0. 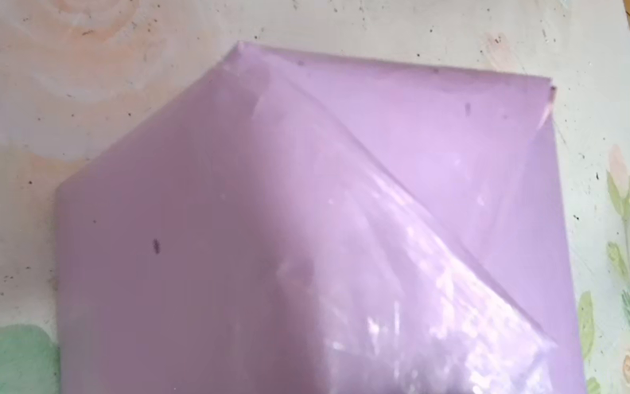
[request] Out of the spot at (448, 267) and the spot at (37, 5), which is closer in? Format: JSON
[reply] {"value": "spot at (448, 267)"}
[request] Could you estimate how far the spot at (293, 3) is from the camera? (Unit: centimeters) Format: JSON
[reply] {"value_cm": 25.5}
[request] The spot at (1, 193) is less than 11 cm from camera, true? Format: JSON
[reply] {"value": false}
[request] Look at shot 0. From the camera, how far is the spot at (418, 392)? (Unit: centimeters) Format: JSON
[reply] {"value_cm": 8.6}
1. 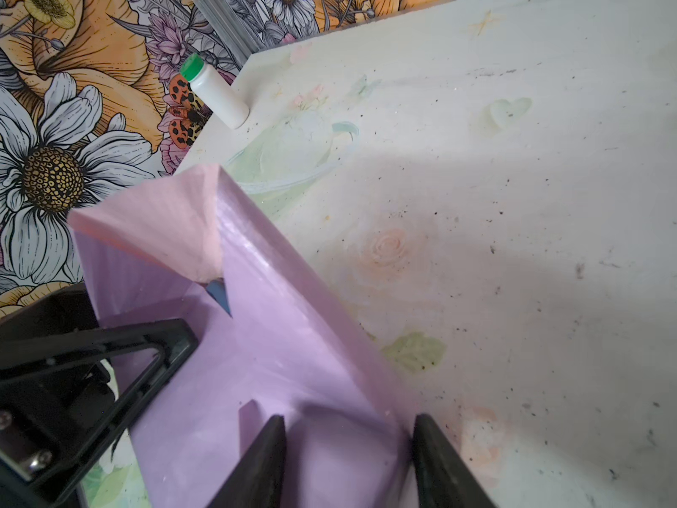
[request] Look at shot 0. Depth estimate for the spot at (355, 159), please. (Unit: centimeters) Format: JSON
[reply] {"value_cm": 8.3}
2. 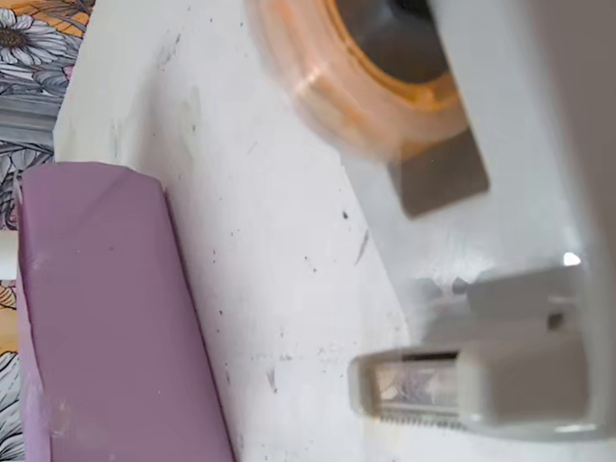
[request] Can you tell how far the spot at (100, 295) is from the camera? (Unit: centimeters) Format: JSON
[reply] {"value_cm": 30.8}
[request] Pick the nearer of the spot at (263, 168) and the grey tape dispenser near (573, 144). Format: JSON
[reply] {"value": "grey tape dispenser near (573, 144)"}
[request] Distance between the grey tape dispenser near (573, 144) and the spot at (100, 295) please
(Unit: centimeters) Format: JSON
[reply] {"value_cm": 27.1}
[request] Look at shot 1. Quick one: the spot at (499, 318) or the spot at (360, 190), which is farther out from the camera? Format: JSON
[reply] {"value": "spot at (360, 190)"}
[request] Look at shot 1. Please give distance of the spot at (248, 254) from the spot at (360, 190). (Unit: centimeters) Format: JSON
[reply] {"value_cm": 24.0}
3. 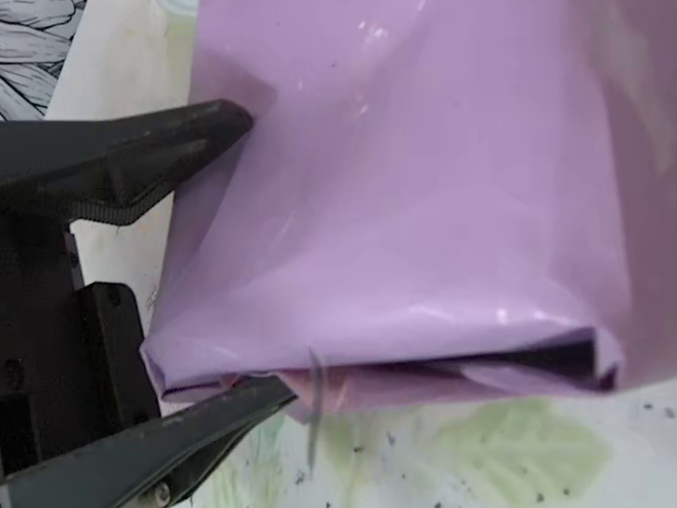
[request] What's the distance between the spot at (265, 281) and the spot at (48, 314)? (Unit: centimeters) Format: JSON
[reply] {"value_cm": 8.8}
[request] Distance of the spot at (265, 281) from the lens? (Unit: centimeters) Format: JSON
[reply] {"value_cm": 13.9}
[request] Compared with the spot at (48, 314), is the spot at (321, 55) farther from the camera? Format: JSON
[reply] {"value": false}
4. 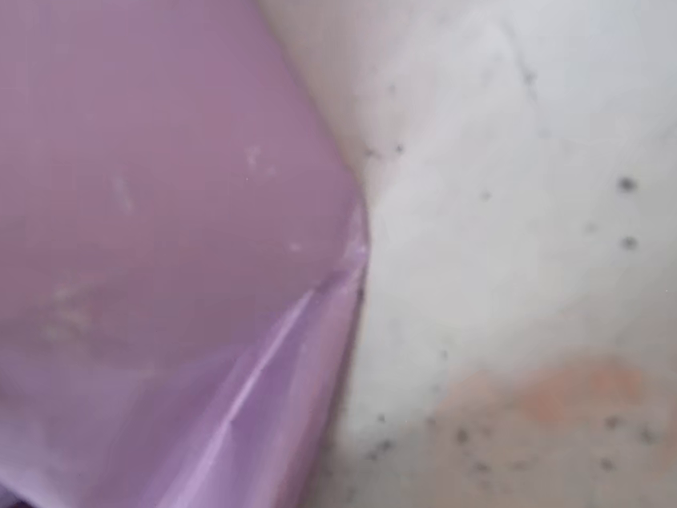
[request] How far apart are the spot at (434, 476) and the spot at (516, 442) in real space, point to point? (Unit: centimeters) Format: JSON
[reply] {"value_cm": 1.3}
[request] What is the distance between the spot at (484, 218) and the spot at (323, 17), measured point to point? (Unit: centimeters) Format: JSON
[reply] {"value_cm": 3.6}
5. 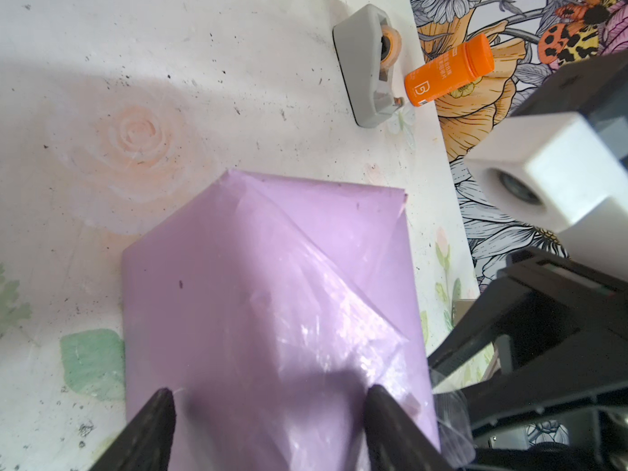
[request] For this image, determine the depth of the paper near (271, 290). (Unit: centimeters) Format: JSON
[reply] {"value_cm": 7.7}
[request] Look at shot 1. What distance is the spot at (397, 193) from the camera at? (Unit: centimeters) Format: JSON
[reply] {"value_cm": 28.4}
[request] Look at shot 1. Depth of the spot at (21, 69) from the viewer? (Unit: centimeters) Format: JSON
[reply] {"value_cm": 48.4}
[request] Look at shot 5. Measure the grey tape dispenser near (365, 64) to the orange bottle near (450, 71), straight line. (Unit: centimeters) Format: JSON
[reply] {"value_cm": 18.1}
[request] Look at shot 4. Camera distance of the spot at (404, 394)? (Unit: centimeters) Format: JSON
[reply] {"value_cm": 8.1}
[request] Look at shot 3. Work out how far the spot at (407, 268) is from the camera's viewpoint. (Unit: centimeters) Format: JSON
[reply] {"value_cm": 11.1}
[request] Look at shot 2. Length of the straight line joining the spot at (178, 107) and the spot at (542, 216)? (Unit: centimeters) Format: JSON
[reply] {"value_cm": 30.4}
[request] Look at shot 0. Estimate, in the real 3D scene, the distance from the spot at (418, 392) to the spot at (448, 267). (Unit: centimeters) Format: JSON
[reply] {"value_cm": 1.9}
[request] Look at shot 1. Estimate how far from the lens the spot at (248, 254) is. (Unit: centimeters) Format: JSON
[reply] {"value_cm": 8.7}
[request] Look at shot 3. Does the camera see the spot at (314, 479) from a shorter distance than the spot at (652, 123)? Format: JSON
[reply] {"value": false}
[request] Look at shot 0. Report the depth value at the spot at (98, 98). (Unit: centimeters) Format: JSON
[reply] {"value_cm": 19.0}
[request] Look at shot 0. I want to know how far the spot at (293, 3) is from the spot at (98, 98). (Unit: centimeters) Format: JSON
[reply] {"value_cm": 10.8}
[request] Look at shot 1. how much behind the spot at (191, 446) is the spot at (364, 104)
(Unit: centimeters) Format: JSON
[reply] {"value_cm": 26.2}
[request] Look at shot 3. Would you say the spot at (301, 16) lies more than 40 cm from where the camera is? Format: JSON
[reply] {"value": false}
